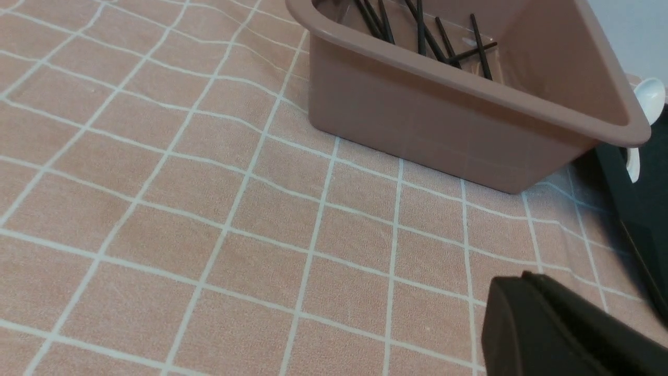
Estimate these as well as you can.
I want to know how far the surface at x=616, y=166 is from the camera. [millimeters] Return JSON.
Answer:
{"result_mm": 339}
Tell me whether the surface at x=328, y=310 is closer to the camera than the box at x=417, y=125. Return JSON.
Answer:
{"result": true}
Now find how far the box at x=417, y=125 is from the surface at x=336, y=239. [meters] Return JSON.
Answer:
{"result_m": 0.089}
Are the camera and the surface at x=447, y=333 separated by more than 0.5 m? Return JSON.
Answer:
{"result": false}
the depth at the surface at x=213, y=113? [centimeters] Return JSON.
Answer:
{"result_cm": 30.2}
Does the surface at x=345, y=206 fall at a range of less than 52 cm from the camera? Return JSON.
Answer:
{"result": true}
